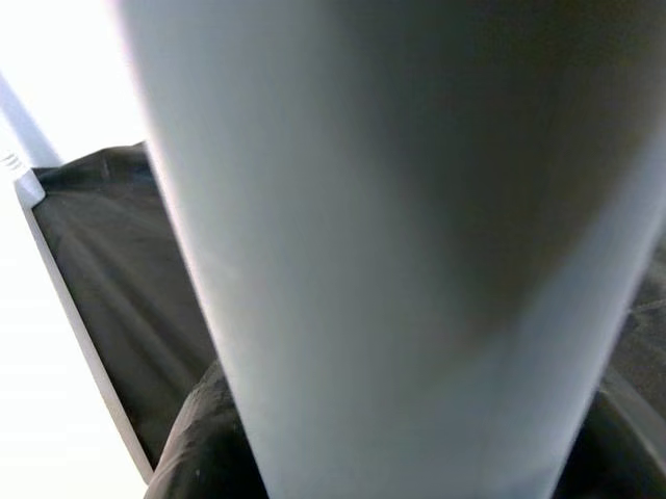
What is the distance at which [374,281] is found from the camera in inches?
1.88

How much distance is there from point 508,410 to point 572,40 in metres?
0.045

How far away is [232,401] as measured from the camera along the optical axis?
0.210 feet

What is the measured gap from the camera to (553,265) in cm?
4.9

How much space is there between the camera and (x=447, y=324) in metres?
0.050

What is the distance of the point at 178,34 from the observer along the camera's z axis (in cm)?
4.3

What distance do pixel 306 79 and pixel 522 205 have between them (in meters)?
0.026

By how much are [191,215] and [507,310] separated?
0.132ft

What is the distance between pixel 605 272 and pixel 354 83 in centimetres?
4.0

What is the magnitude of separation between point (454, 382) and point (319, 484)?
0.087 ft

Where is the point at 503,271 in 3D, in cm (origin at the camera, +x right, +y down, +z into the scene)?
(1.9, 0.3, 4.8)

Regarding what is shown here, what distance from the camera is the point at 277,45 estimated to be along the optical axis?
0.041 meters

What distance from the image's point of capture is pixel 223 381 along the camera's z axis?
0.065m

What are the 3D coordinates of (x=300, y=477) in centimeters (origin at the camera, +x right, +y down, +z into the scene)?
(-0.5, 3.5, 6.2)

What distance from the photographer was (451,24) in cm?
3.7

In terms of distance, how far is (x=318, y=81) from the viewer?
0.041 meters

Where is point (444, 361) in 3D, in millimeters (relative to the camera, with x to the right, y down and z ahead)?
(14, 14, 52)

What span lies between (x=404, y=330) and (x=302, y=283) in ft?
0.043
